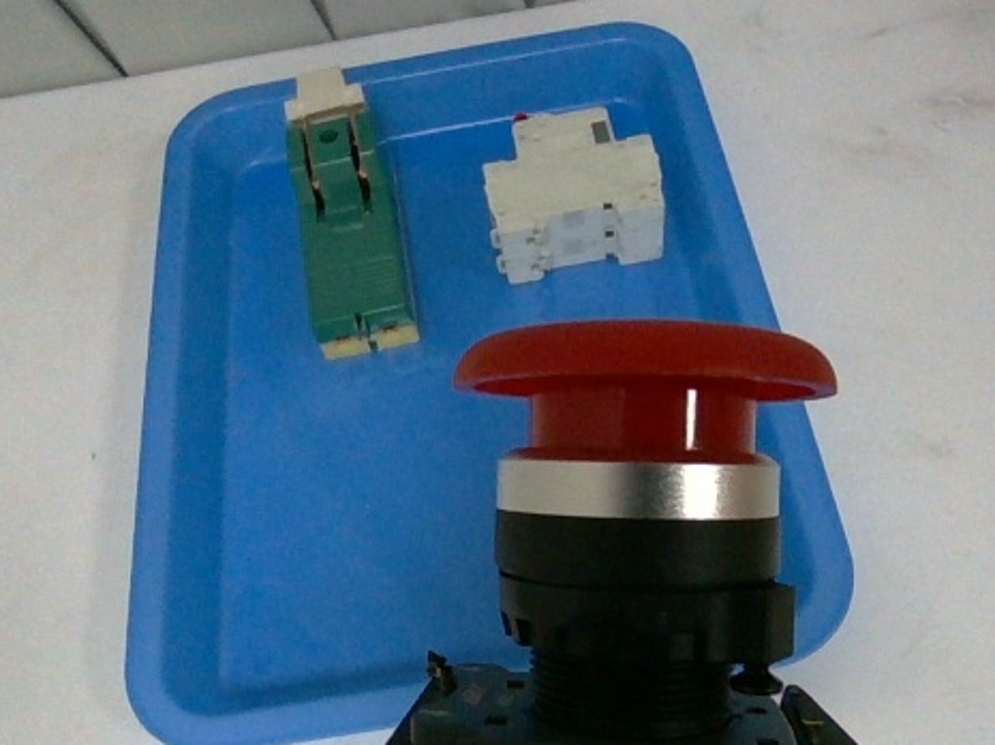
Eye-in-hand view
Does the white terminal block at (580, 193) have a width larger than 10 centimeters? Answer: No.
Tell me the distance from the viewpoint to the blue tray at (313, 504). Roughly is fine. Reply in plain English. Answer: Around 36 centimeters.
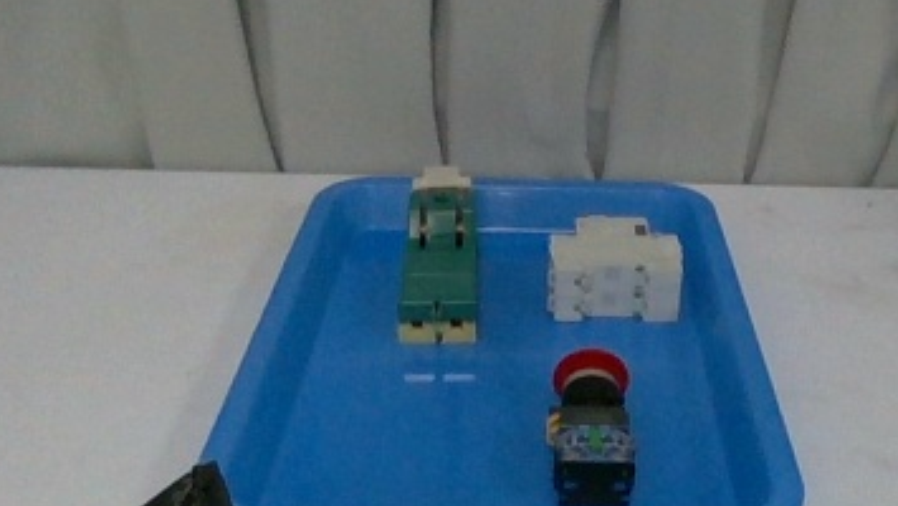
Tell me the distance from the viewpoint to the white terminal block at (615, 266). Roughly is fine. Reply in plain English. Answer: Around 58 centimeters.
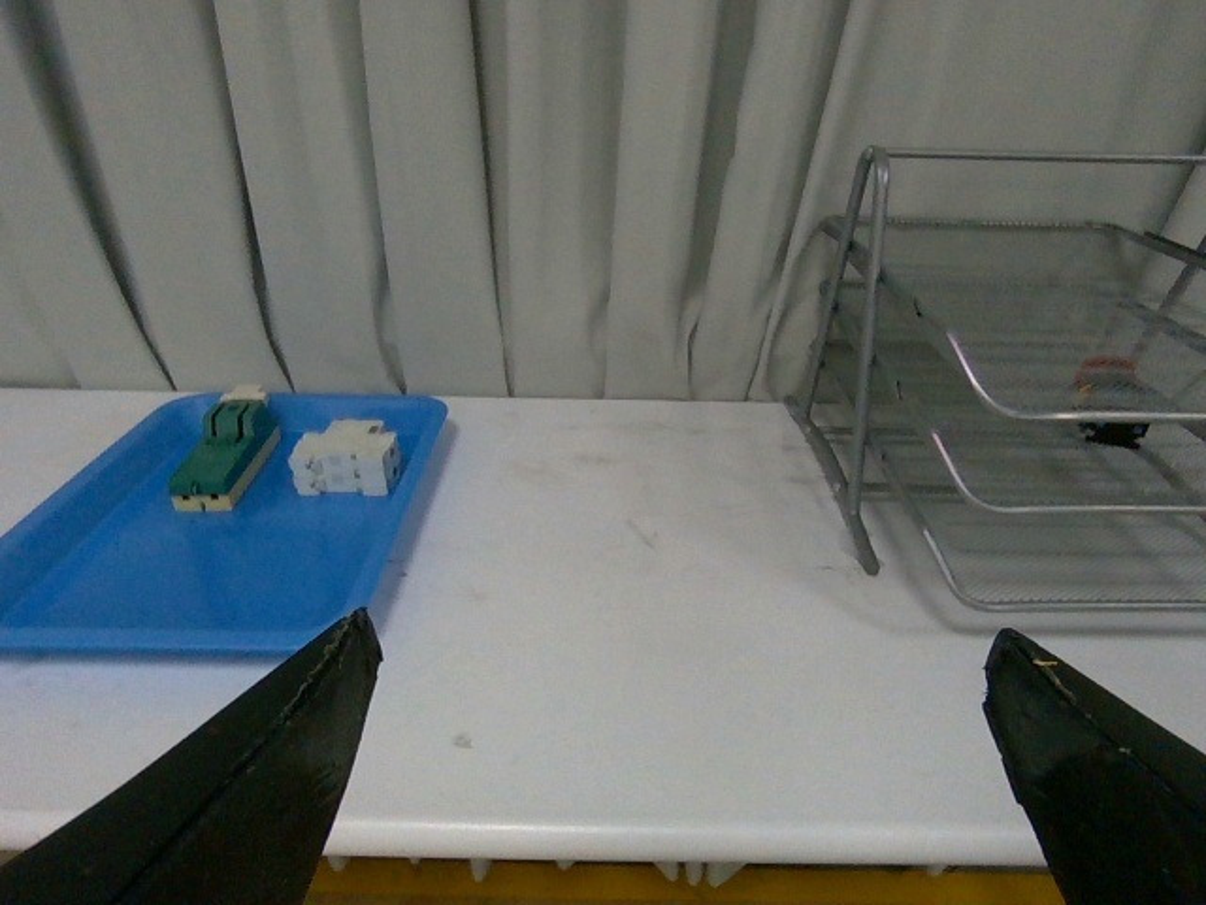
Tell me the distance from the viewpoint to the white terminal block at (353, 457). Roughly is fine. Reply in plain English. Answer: Around 59 centimeters.
